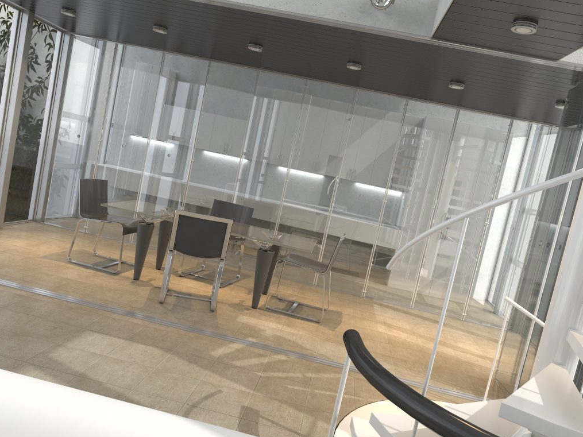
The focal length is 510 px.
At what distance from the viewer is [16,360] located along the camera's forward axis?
3.17 metres

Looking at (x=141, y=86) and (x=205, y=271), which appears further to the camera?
(x=141, y=86)

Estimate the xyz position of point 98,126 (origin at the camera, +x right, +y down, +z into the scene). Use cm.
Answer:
(-268, -128, 707)

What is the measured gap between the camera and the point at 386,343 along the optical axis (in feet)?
16.6

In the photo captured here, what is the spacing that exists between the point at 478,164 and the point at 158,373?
488cm

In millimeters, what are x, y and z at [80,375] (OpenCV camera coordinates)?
(-1310, 972, 3156)

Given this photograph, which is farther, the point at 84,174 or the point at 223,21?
the point at 84,174

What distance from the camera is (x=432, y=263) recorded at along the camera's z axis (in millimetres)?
6741

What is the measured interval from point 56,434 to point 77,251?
16.6 ft

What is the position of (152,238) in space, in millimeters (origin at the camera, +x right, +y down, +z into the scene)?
(-1948, 274, 7136)

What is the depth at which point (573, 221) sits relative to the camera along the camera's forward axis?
2.71 m

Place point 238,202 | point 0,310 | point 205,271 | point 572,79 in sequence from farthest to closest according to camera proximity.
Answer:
point 238,202
point 205,271
point 572,79
point 0,310

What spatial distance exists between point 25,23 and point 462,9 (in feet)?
17.4

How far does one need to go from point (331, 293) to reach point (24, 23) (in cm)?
504

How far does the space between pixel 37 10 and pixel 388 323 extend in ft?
18.0

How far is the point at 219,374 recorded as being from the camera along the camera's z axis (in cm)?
359

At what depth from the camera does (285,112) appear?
267 inches

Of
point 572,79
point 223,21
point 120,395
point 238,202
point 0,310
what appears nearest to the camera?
point 120,395

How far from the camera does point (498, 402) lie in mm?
2520

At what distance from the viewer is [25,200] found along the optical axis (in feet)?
23.1

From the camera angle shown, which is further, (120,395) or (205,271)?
(205,271)

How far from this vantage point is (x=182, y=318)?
4566 millimetres

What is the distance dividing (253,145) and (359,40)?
2.81m
